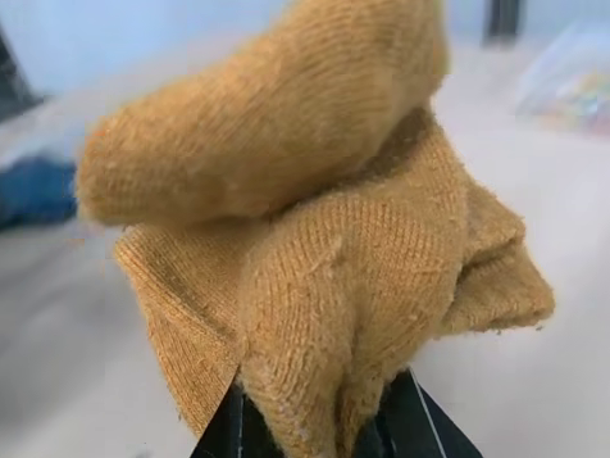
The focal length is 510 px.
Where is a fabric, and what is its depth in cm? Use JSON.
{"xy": [313, 235], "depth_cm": 7.0}
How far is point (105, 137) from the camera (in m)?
0.065
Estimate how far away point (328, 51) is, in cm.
6.4
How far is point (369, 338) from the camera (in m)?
0.068
